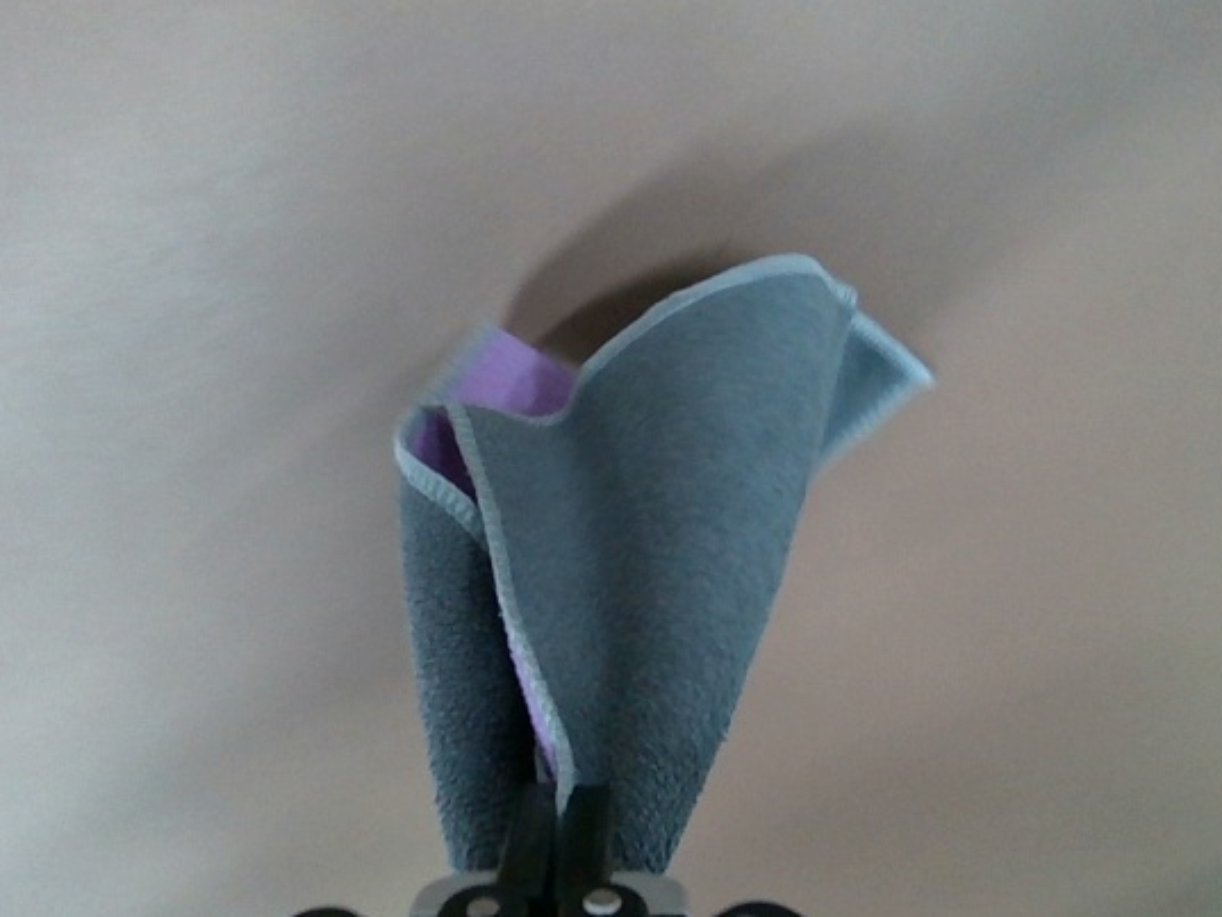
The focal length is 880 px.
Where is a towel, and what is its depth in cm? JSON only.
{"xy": [601, 513], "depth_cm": 18.8}
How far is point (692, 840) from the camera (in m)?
0.469
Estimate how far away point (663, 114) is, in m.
0.267
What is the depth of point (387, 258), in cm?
29.3
